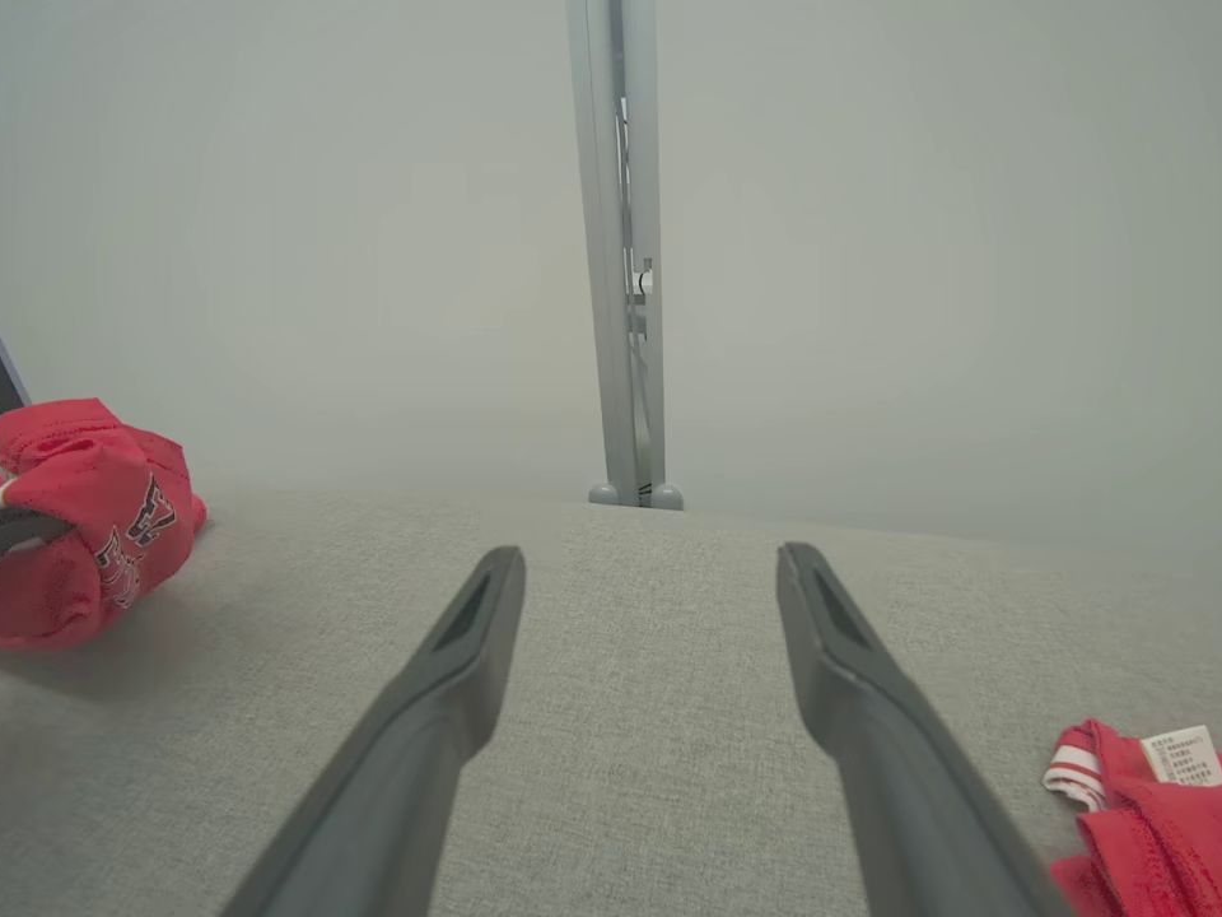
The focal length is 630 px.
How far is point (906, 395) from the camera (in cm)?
63.8
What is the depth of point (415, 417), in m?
0.811
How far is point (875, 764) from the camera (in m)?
0.068
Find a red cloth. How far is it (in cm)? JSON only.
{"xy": [97, 473], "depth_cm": 24.4}
